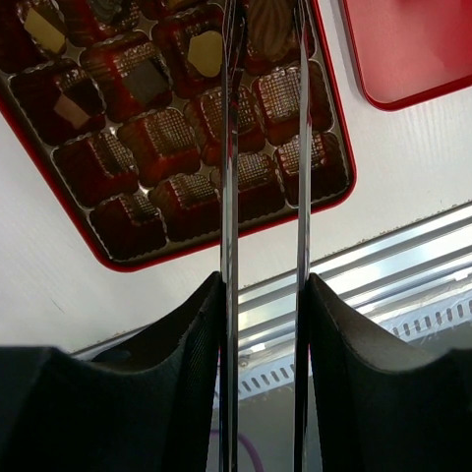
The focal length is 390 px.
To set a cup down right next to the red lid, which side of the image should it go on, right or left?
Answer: right
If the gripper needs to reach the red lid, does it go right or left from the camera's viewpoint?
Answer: right
